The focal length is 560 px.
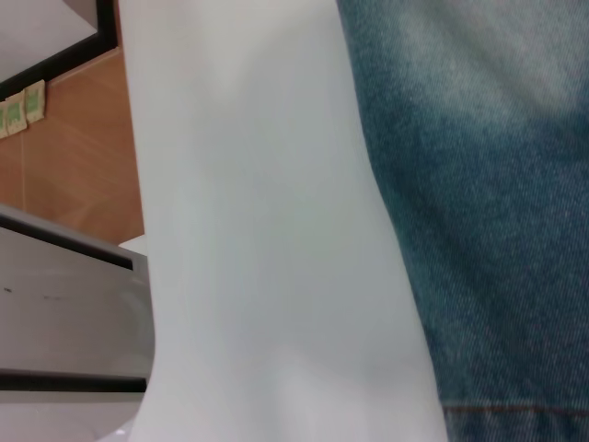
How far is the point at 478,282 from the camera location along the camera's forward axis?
21.4 centimetres

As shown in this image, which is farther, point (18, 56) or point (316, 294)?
point (18, 56)

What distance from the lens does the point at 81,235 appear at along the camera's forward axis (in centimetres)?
63.6

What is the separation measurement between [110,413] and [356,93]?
19.44 inches

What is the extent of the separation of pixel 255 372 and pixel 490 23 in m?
0.182

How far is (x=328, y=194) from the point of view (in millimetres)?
251

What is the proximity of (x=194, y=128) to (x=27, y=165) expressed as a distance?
4.358ft

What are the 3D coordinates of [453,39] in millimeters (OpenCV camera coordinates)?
(65, -78, 240)

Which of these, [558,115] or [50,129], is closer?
[558,115]

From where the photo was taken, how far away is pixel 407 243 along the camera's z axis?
227 millimetres

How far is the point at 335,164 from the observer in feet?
0.832

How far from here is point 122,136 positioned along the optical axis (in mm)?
1345

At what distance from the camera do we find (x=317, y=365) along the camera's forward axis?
0.231m

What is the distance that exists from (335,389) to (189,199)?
0.118 m

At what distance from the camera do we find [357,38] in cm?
24.8

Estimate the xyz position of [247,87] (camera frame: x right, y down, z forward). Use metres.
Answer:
(-0.027, -0.068, 0.284)

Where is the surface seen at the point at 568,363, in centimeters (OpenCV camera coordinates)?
(9.3, 4.9, 19.6)

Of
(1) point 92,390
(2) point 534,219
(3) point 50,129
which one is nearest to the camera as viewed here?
(2) point 534,219

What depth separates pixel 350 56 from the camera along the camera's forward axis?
9.94 inches

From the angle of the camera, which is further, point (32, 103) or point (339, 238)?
point (32, 103)

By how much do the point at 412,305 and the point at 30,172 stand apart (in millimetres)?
1421

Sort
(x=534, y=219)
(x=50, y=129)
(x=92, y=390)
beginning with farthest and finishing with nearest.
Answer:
(x=50, y=129) → (x=92, y=390) → (x=534, y=219)
